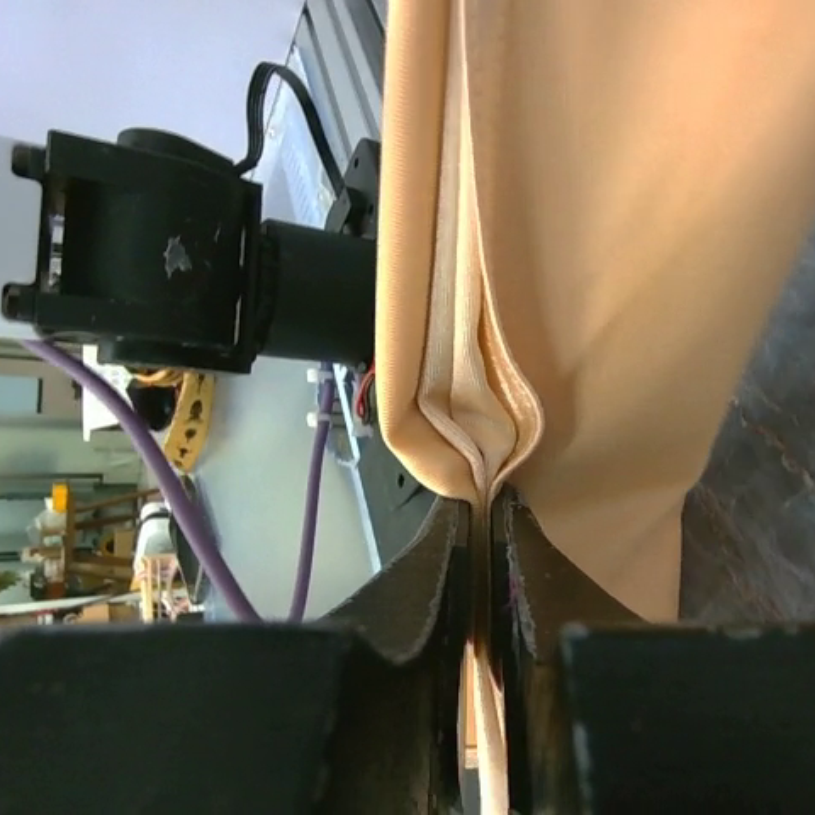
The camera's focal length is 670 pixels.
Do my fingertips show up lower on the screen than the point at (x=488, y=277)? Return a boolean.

True

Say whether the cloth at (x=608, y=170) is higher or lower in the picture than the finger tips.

Higher

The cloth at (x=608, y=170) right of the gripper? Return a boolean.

True

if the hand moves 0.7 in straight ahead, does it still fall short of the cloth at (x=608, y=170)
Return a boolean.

True

